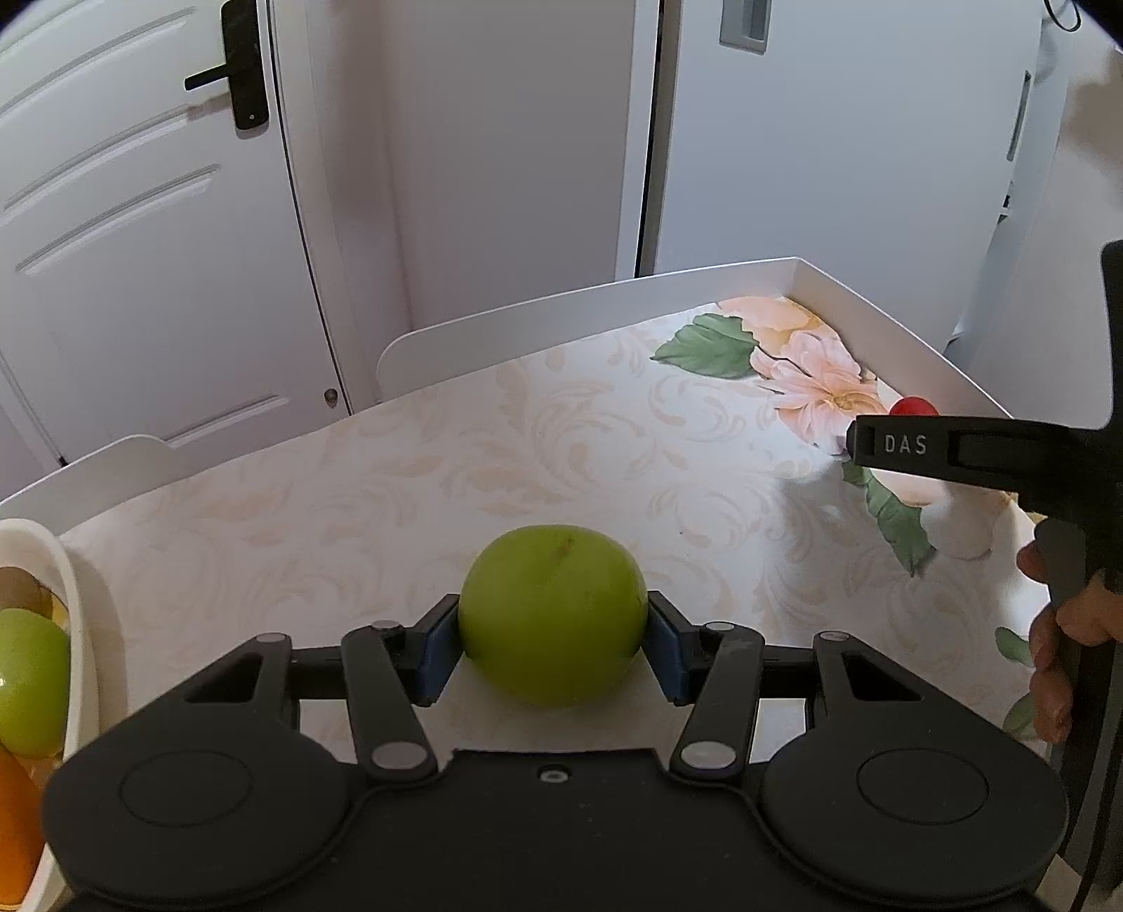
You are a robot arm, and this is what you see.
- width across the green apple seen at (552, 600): 5 cm.
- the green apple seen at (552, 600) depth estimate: 12 cm.
